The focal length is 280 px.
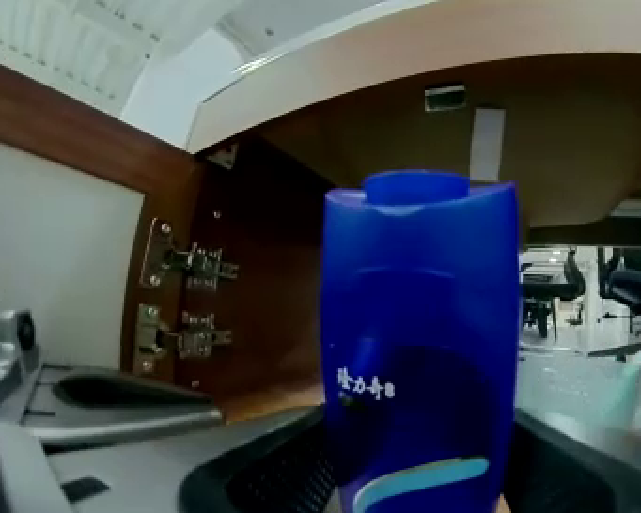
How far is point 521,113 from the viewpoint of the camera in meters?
0.16

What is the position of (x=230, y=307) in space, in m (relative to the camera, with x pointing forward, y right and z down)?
(0.362, -0.112, 0.061)

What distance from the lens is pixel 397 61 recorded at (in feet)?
0.49

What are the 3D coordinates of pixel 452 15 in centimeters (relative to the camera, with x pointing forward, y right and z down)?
(13.0, 6.7, -15.0)

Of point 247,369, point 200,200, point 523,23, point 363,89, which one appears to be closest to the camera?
point 523,23

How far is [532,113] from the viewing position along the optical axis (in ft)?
0.52

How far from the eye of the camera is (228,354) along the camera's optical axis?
0.36 metres

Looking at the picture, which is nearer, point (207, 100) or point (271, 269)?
point (207, 100)

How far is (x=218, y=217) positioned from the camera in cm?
34.9

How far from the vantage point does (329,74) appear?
18.5 cm

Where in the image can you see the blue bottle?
(420, 416)

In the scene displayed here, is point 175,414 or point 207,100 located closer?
point 175,414

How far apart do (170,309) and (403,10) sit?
0.32 metres

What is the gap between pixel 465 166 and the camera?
9.30 inches

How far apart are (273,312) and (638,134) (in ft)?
1.53

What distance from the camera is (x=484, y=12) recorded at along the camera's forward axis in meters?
0.12

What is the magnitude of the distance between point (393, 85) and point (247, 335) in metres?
0.34

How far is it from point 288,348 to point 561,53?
45.6 centimetres
